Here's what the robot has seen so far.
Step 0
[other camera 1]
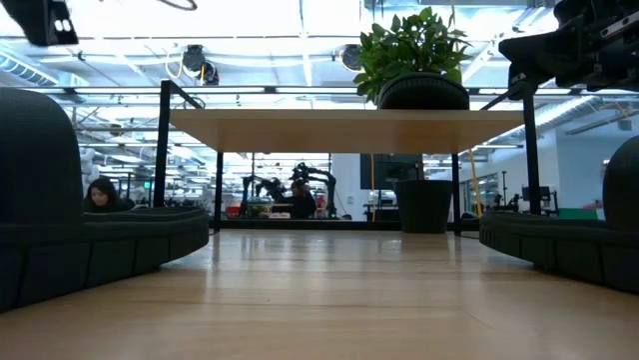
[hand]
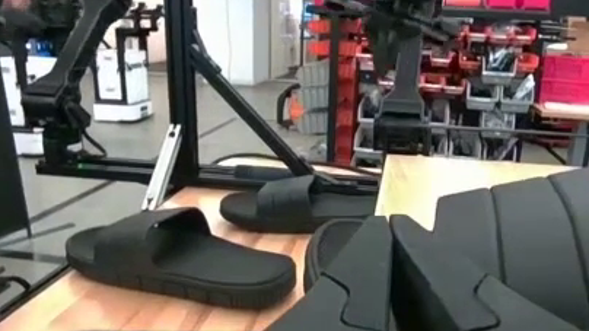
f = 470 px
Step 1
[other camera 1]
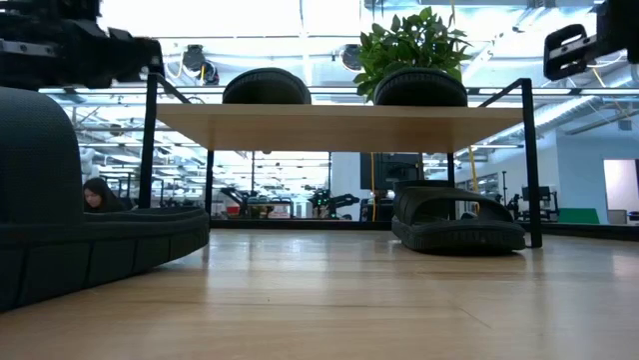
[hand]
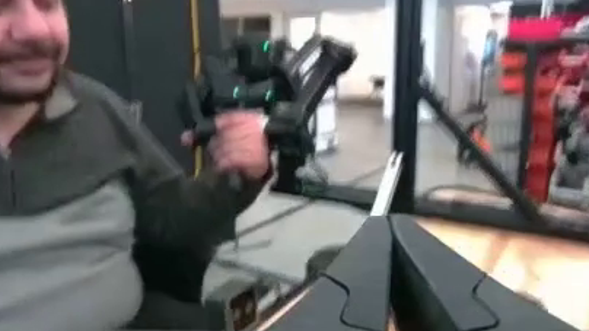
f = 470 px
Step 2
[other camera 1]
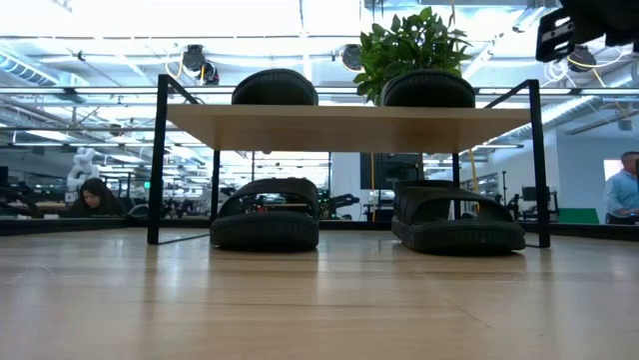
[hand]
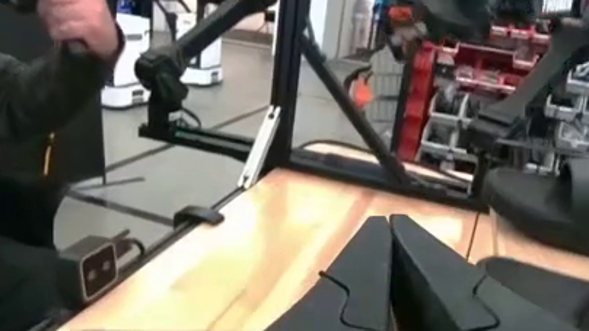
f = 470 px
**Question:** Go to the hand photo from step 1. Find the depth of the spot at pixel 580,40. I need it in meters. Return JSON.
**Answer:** {"result_m": 2.1}

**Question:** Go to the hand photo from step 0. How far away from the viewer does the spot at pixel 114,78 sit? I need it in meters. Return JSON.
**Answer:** {"result_m": 4.9}

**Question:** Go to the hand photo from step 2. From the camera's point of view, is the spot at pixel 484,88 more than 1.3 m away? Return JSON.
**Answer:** {"result": true}

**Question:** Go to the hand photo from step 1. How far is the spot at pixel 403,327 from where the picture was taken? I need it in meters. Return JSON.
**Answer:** {"result_m": 0.1}

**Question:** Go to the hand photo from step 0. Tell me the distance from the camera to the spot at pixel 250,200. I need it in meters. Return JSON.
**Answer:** {"result_m": 0.7}

